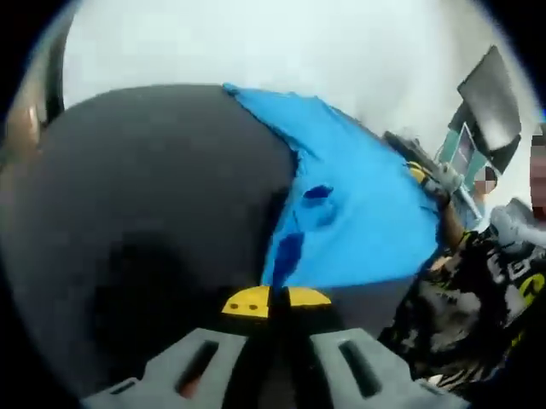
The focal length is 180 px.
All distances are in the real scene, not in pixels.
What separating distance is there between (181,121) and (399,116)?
162.6cm

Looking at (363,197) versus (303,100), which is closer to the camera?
(363,197)

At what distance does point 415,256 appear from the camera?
18.4cm

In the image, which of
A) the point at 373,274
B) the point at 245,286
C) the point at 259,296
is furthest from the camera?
the point at 373,274

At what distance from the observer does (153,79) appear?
35.3 centimetres

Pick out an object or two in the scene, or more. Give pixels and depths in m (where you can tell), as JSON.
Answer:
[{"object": "dark screen", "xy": [490, 102]}, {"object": "bright blue cloth", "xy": [367, 213], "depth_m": 0.208}, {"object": "dark table", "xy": [145, 221], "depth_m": 0.115}]

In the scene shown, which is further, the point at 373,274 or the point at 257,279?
the point at 373,274

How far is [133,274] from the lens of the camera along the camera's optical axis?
0.280 ft

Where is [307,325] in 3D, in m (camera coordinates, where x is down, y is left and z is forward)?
(0.050, -0.013, 0.063)

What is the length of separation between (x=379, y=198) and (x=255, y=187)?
188 millimetres

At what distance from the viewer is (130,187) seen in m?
0.130

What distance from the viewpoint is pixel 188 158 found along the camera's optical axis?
0.598 ft

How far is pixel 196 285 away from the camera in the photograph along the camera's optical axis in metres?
0.100

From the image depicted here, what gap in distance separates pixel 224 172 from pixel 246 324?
0.154 meters

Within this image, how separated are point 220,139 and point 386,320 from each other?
288mm

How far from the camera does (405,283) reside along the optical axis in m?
0.149

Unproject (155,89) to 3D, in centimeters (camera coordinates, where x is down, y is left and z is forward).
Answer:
(-31.0, 32.8, 33.0)

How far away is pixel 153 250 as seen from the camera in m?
0.104
